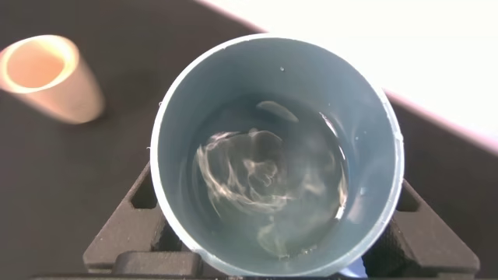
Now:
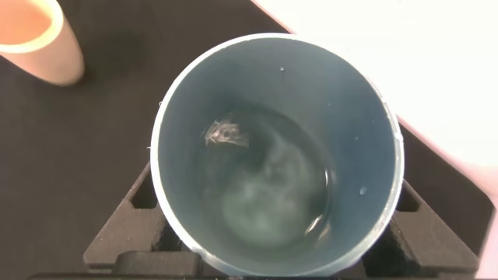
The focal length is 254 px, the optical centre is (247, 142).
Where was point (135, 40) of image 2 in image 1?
[148, 76]
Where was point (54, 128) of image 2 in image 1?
[77, 162]
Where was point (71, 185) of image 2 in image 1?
[90, 215]
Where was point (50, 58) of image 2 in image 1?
[69, 95]
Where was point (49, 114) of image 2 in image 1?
[73, 150]
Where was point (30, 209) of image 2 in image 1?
[53, 241]
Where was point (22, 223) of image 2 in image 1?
[45, 255]
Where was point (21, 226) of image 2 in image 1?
[44, 259]
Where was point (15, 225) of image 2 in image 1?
[40, 258]
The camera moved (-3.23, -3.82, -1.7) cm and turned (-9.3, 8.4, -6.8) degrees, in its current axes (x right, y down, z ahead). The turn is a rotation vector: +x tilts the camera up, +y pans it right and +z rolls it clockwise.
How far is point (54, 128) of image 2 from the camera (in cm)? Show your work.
Match in image 1: (77, 162)
Lens distortion: small
Without the rotation = (77, 162) rotated by (9.3, -8.4, 6.8) degrees = (16, 95)
Shift in x = 16 - 54 = -38 px
Pixels from centre = 16 - 247 = -231 px
Depth = (focal length * move right - pixels from centre * move ahead) / shift = (254 * (-3.23) - (-231) * (-1.7)) / (-38) = (-820.42 - 392.7) / (-38) = -1213.12 / (-38) = 31.9 cm
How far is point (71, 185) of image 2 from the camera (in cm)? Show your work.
Match in image 1: (90, 215)
Lens distortion: small
Without the rotation = (90, 215) rotated by (9.3, -8.4, 6.8) degrees = (33, 155)
Shift in x = 33 - 71 = -38 px
Pixels from centre = 33 - 247 = -214 px
Depth = (focal length * move right - pixels from centre * move ahead) / shift = (254 * (-3.23) - (-214) * (-1.7)) / (-38) = (-820.42 - 363.8) / (-38) = -1184.22 / (-38) = 31.2 cm
